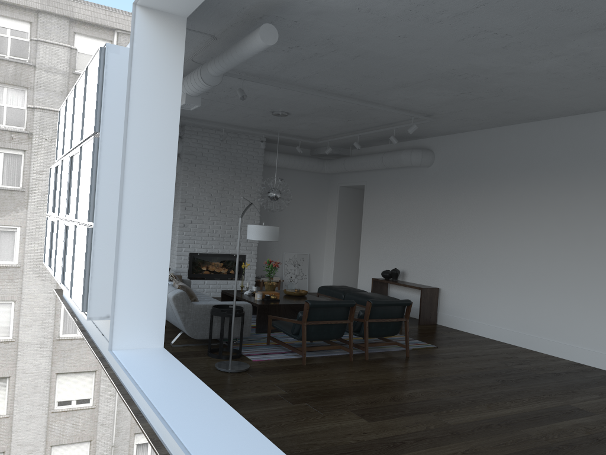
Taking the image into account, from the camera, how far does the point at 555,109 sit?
22.1ft

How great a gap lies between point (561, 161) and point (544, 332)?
233 cm

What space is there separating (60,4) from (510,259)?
1349cm

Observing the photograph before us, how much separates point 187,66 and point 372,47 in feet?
7.40

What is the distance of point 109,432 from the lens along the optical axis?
1547 centimetres

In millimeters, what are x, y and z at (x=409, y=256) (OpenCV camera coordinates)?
(1948, 537, 9626)

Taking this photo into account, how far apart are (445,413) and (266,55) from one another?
3.83 meters

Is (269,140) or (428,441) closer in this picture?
(428,441)

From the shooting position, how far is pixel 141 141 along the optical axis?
3.50 m

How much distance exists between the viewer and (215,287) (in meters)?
10.2

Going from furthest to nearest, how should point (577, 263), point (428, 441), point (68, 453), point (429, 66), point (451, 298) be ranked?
point (68, 453), point (451, 298), point (577, 263), point (429, 66), point (428, 441)

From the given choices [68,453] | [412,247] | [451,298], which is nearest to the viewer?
[451,298]

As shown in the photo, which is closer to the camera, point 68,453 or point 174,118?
point 174,118

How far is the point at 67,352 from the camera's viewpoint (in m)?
14.8

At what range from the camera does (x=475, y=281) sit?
8.26 metres

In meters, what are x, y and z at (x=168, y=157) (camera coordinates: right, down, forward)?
(-0.92, -0.48, 3.60)

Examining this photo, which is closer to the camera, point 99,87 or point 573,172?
point 99,87

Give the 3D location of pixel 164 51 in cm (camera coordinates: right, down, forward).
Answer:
(-94, -119, 355)

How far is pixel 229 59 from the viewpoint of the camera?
171 inches

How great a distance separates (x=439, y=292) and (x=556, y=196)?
260 centimetres

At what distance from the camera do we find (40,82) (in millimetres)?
14216

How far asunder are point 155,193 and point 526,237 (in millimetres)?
5777

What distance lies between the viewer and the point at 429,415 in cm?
437
